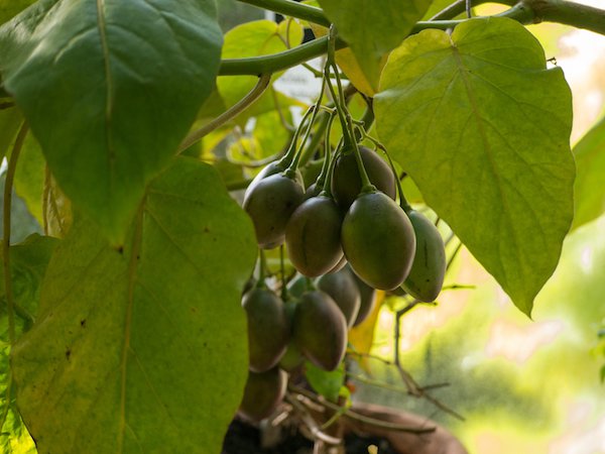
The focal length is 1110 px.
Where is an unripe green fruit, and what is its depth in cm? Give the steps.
Position in the image: (378, 240)
Opposite edges: (367, 193), (390, 289)
Size in pixels = √((390 − 367)² + (289 − 193)²) = 99 px
Real size ≈ 5.5 cm
Depth = focal length × real size / size in pixels = 1110 × 5.5 / 99 = 61.7 cm
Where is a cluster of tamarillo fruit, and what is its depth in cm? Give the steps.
Position in the image: (333, 255)
Opposite edges: (252, 419), (381, 158)
Size in pixels = √((381 − 252)² + (419 − 158)²) = 291 px
Real size ≈ 17.8 cm
Depth = focal length × real size / size in pixels = 1110 × 17.8 / 291 = 67.9 cm
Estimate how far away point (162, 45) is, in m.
0.52
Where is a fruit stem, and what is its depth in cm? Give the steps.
Position in the image: (307, 134)
Opposite edges: (289, 177), (324, 84)
Size in pixels = √((324 − 289)² + (177 − 84)²) = 99 px
Real size ≈ 6.2 cm
Depth = focal length × real size / size in pixels = 1110 × 6.2 / 99 = 69.5 cm
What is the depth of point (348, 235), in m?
0.64
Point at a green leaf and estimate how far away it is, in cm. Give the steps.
Position in the image: (486, 143)
Opposite edges: (438, 30), (530, 311)
Size in pixels = √((530 − 438)² + (311 − 30)²) = 296 px
Real size ≈ 17.7 cm
Depth = focal length × real size / size in pixels = 1110 × 17.7 / 296 = 66.4 cm
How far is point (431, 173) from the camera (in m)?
0.66
